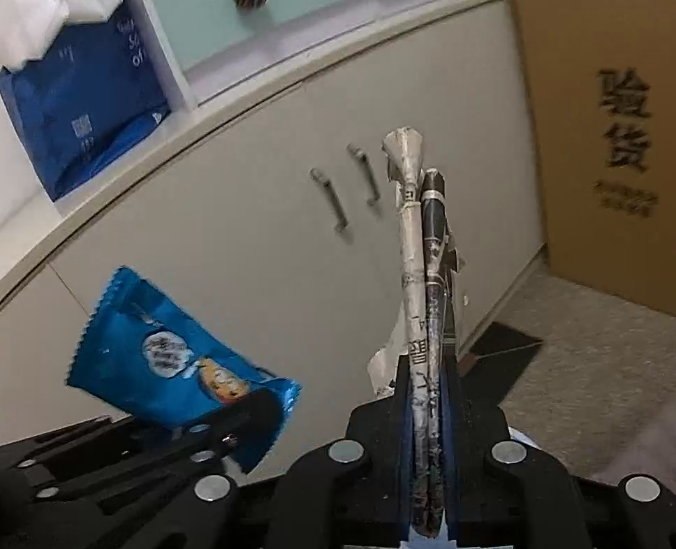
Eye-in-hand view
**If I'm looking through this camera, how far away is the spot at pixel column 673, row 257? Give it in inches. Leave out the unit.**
28.6

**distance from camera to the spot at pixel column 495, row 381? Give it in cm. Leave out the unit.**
91.6

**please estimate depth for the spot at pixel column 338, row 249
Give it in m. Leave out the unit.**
0.634

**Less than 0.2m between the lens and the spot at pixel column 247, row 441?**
yes

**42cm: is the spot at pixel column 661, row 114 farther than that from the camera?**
yes

